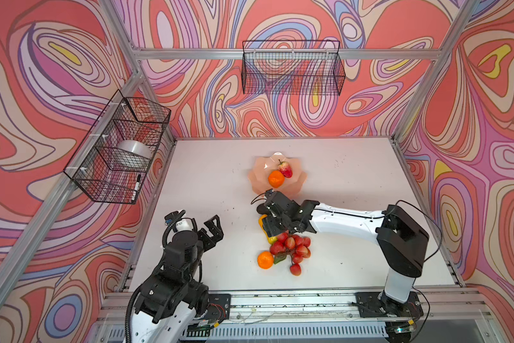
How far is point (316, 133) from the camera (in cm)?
126.4
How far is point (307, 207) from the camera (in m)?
0.638
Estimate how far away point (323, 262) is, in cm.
83.8
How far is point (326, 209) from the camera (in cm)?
59.5
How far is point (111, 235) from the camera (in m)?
0.814
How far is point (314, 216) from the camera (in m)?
0.598
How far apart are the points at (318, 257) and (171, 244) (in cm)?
53.2
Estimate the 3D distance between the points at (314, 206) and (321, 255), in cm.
32.2
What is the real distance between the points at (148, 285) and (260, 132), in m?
0.884
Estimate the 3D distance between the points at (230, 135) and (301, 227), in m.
0.782
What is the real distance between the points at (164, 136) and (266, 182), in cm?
60.3
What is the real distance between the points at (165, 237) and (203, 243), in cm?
15.5
